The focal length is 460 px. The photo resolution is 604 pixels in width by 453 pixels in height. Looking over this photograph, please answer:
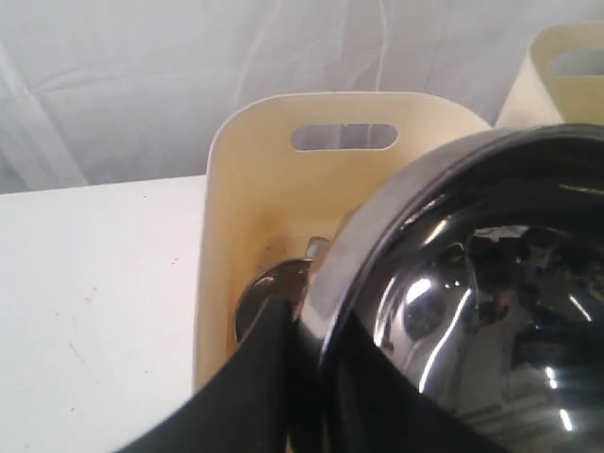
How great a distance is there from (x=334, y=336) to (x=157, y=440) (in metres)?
0.034

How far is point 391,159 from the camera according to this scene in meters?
0.348

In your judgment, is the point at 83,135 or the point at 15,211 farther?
the point at 83,135

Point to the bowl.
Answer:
(472, 283)

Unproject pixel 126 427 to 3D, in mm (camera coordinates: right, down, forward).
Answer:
(-118, 151, 320)

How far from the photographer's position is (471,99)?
0.506 m

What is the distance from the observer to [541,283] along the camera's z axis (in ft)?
0.453

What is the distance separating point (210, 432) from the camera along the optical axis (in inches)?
2.45

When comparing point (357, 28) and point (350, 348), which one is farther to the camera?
point (357, 28)

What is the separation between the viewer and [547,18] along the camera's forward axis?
0.436 meters

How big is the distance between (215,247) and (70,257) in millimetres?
193

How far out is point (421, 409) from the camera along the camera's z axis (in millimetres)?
70

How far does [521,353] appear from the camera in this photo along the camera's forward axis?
0.448 feet

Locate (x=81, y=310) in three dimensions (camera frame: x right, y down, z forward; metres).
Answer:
(-0.171, 0.082, 0.366)

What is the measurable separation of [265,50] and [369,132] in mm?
152

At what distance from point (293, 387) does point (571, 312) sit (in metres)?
0.101

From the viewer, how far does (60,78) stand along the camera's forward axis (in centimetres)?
41.6

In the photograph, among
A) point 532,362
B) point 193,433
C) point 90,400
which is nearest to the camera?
point 193,433
